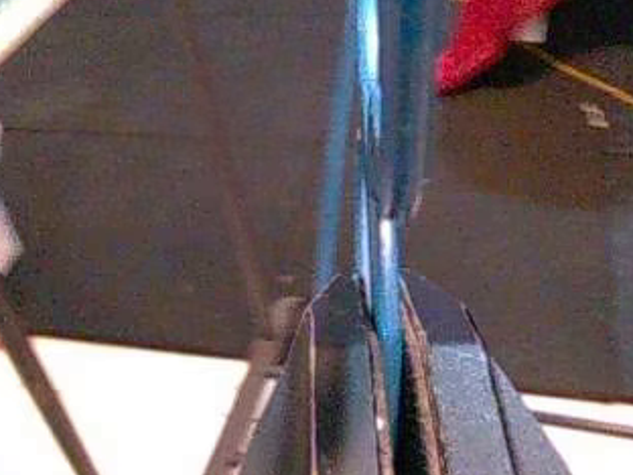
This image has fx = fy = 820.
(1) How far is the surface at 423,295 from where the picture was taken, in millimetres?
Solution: 90 millimetres
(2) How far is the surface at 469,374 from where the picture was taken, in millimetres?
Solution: 81 millimetres
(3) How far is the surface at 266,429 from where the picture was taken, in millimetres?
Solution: 80 millimetres
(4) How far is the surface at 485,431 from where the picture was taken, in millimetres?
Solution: 76 millimetres
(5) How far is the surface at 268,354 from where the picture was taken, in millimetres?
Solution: 867 millimetres
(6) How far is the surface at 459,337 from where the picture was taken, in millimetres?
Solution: 85 millimetres
